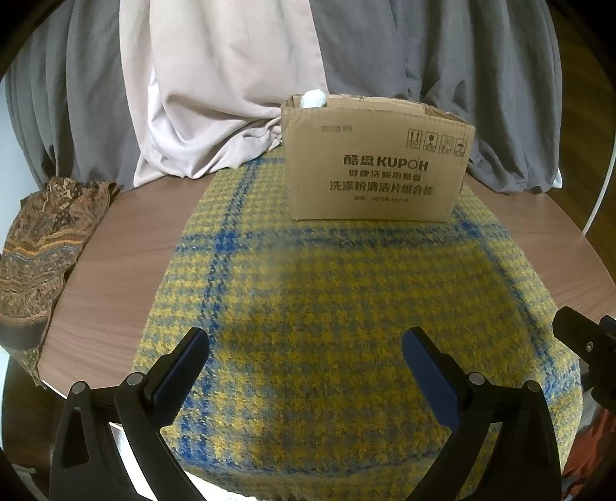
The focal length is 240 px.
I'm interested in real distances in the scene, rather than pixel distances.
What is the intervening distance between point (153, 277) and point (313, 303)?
0.214m

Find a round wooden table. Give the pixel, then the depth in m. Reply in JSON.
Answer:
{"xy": [115, 262], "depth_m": 0.296}

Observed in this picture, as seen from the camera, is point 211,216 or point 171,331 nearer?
point 171,331

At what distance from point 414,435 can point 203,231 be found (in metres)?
0.348

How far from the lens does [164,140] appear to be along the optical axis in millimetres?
373

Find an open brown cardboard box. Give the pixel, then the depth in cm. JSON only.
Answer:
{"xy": [375, 162], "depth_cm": 24.7}

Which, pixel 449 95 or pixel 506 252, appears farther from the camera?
pixel 449 95

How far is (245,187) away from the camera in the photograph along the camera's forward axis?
40.2 centimetres

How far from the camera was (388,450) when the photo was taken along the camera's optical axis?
0.420 ft

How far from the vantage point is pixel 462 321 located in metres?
0.197

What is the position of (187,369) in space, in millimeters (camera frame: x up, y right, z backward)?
(-44, -48, -81)

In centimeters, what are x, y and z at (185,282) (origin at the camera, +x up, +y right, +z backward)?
(-2.5, -14.1, -25.3)

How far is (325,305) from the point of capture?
224 mm

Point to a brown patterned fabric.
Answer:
(42,239)

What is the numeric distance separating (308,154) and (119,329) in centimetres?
30.4

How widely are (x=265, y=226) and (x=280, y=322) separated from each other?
0.490 feet

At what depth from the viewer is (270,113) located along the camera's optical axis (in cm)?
47.7

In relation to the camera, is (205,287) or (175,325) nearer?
(175,325)

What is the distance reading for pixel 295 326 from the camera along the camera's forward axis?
0.691 feet

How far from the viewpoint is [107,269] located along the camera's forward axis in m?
0.285
